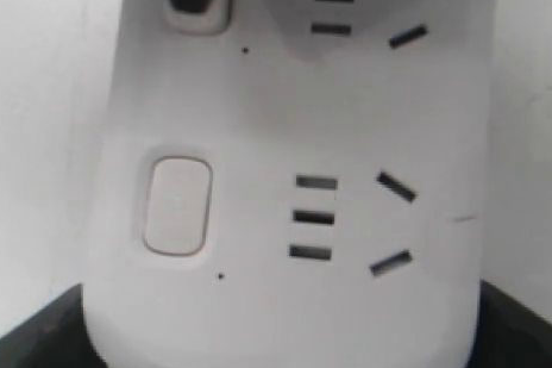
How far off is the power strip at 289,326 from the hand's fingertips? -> The gap is 24 millimeters.
